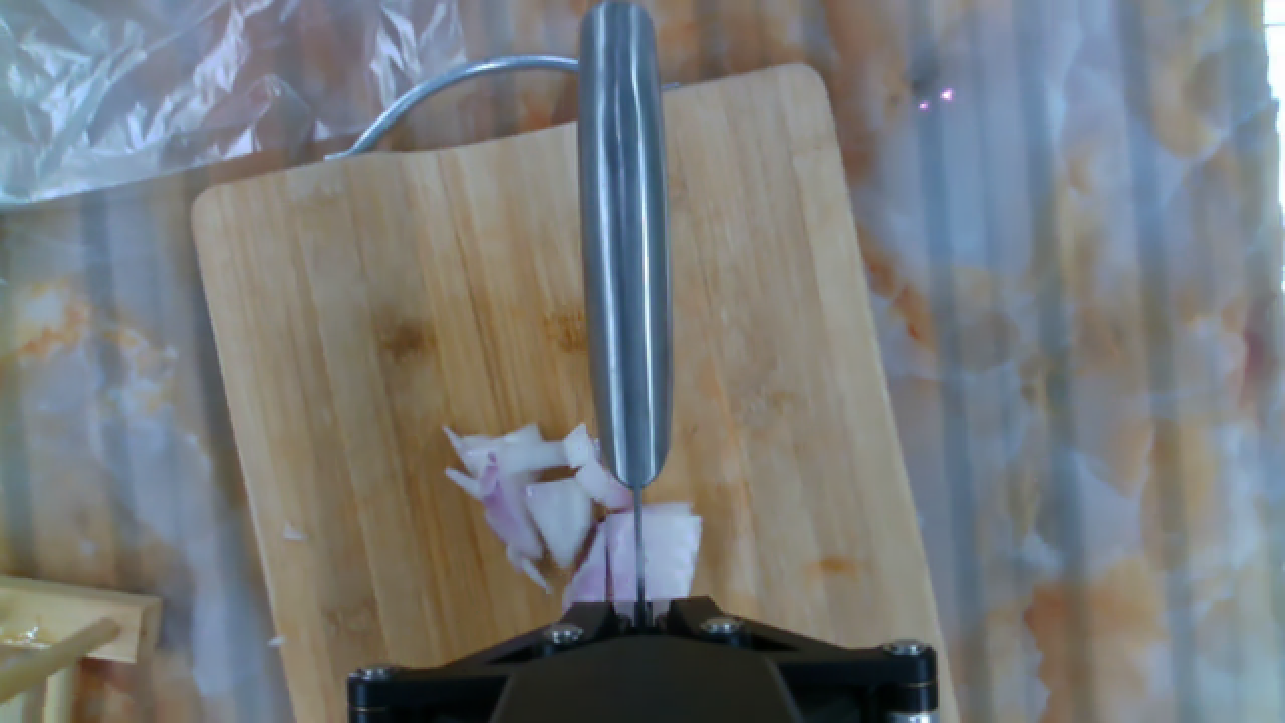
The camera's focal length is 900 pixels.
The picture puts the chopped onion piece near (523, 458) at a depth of 0.318 m.
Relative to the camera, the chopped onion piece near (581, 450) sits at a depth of 0.321 m.
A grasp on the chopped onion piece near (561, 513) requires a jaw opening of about 0.020 m.
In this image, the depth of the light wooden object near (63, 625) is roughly 0.332 m.
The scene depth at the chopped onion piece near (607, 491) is 0.324 m.
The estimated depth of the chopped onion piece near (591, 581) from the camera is 0.321 m.
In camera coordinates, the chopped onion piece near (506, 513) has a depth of 0.317 m.
